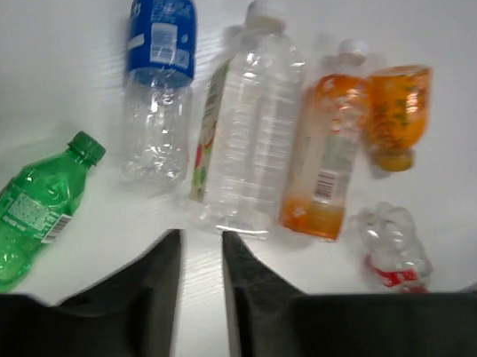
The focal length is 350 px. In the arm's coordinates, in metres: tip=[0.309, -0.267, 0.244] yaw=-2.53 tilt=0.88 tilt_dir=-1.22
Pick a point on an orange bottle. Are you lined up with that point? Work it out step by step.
Orange bottle: pixel (334, 113)
Spot straight below the gripper: (145, 203)
Gap right in the image: about 0.190 m
Gap up in the image: about 0.093 m
Image right, in the arm's axes = (cos(yaw), sin(yaw)) = (cos(-2.53), sin(-2.53)) = (-0.819, -0.574)
Image up, in the arm's axes = (-sin(yaw), cos(yaw)) = (0.574, -0.819)
Move = gap right * image right + gap up * image up = 0.190 * (-0.819, -0.574) + 0.093 * (0.574, -0.819) = (-0.102, -0.185) m
Goal = tip + move = (0.309, -0.267) + (-0.102, -0.185) = (0.207, -0.452) m
Length of the move = sqrt((-0.102)^2 + (-0.185)^2) = 0.211 m
Lined up (within 0.02 m)? 0.211 >= 0.02, so no
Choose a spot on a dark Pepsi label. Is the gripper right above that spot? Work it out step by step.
Dark Pepsi label: pixel (162, 16)
Spot straight below the gripper: (145, 203)
Gap right in the image: about 0.012 m
Gap up in the image: about 0.166 m
Image right, in the arm's axes = (cos(yaw), sin(yaw)) = (cos(-2.53), sin(-2.53)) = (-0.819, -0.574)
Image up, in the arm's axes = (-sin(yaw), cos(yaw)) = (0.574, -0.819)
Move = gap right * image right + gap up * image up = 0.012 * (-0.819, -0.574) + 0.166 * (0.574, -0.819) = (0.085, -0.143) m
Goal = tip + move = (0.309, -0.267) + (0.085, -0.143) = (0.394, -0.410) m
Length of the move = sqrt(0.085^2 + (-0.143)^2) = 0.166 m
Lined up (within 0.02 m)? 0.166 >= 0.02, so no
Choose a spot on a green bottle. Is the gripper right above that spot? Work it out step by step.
Green bottle: pixel (38, 202)
Spot straight below the gripper: (145, 203)
Gap right in the image: about -0.092 m
Gap up in the image: about 0.007 m
Image right, in the arm's axes = (cos(yaw), sin(yaw)) = (cos(-2.53), sin(-2.53)) = (-0.819, -0.574)
Image up, in the arm's axes = (-sin(yaw), cos(yaw)) = (0.574, -0.819)
Move = gap right * image right + gap up * image up = -0.092 * (-0.819, -0.574) + 0.007 * (0.574, -0.819) = (0.079, 0.047) m
Goal = tip + move = (0.309, -0.267) + (0.079, 0.047) = (0.388, -0.220) m
Length of the move = sqrt(0.079^2 + 0.047^2) = 0.092 m
Lined up (within 0.02 m)? 0.092 >= 0.02, so no
